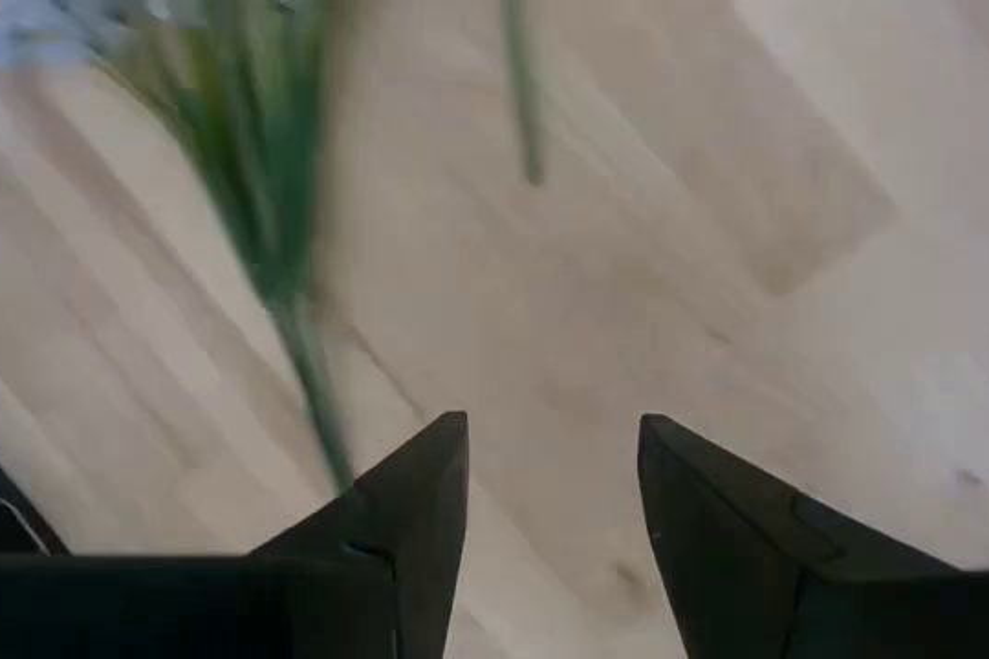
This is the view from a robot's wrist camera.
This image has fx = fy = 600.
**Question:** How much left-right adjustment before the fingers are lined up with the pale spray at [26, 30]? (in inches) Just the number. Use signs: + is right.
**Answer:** -9.1

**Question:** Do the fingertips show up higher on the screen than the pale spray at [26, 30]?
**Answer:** no

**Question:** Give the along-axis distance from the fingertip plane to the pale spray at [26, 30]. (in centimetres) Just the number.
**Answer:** 20.6

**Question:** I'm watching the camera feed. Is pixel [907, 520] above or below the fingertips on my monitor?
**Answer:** below

